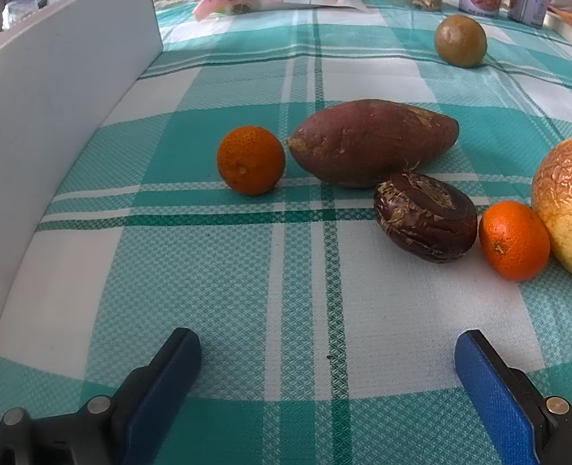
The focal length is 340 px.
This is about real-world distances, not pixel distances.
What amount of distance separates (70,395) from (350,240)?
0.136 metres

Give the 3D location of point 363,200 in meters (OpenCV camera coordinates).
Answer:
(0.036, -0.015, 0.155)

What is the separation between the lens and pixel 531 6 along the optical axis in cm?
33.8

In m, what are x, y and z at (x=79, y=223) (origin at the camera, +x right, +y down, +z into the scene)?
(-0.116, -0.006, 0.165)

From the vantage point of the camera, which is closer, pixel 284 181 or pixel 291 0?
pixel 284 181

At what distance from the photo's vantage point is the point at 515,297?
0.375ft

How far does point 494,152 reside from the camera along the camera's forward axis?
169mm

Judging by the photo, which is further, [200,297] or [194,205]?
[194,205]

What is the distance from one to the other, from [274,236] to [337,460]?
93 millimetres

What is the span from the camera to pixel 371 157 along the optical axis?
5.41 inches

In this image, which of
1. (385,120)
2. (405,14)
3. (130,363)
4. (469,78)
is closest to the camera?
(130,363)

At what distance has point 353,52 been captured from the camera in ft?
0.863

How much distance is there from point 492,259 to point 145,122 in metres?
0.227

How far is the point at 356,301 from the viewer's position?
0.124 meters

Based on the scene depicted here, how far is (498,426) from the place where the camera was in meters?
0.067

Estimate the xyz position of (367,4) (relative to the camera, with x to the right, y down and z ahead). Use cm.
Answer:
(9.9, -30.7, 37.4)

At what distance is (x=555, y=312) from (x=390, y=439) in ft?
0.285

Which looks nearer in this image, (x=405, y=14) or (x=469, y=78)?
(x=469, y=78)

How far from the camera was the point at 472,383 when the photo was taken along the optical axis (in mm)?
87

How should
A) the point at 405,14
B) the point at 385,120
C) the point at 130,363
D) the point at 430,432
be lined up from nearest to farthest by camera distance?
the point at 430,432 < the point at 130,363 < the point at 385,120 < the point at 405,14

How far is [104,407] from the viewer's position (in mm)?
69

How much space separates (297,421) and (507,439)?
0.212ft

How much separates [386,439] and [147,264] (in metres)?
0.118
